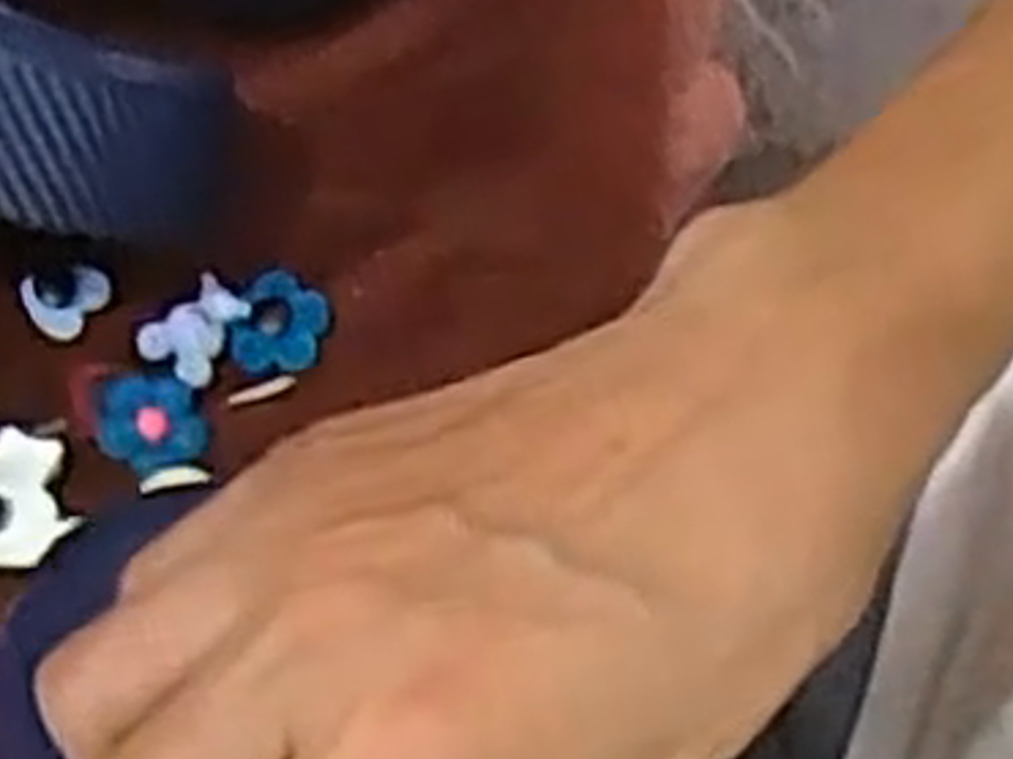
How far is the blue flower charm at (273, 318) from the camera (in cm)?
48.0
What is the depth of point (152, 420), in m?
0.462
